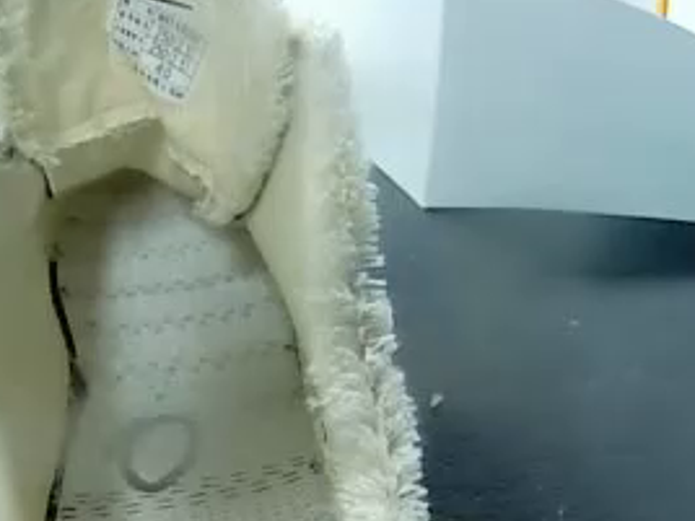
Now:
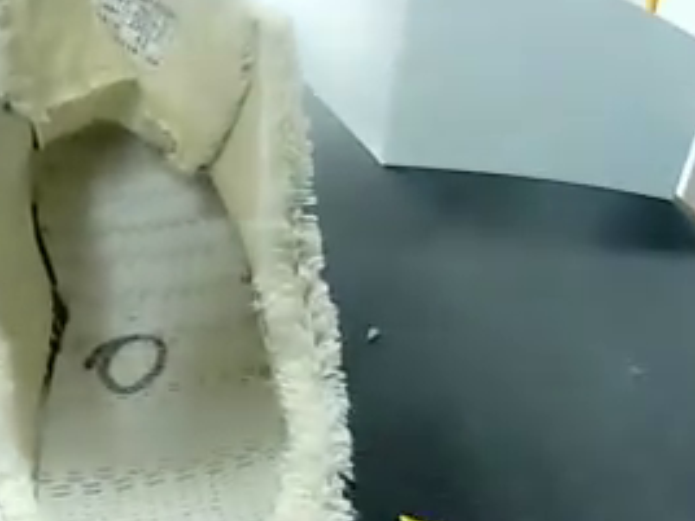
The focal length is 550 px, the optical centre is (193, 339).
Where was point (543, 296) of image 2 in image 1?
[604, 341]
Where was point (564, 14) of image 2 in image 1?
[596, 34]
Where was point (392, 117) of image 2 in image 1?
[432, 156]
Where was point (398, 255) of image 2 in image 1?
[450, 306]
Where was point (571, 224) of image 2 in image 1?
[619, 258]
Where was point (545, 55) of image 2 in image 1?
[581, 79]
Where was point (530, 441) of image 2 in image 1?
[610, 510]
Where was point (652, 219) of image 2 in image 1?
out of view
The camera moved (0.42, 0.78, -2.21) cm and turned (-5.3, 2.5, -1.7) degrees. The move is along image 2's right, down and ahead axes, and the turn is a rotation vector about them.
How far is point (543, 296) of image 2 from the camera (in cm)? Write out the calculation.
Match in image 1: (604, 341)
Lens distortion: too large to triangulate
Depth ≈ 20.1 cm
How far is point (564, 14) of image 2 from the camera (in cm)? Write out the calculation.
Match in image 1: (596, 34)
Lens distortion: too large to triangulate
Depth ≈ 22.0 cm
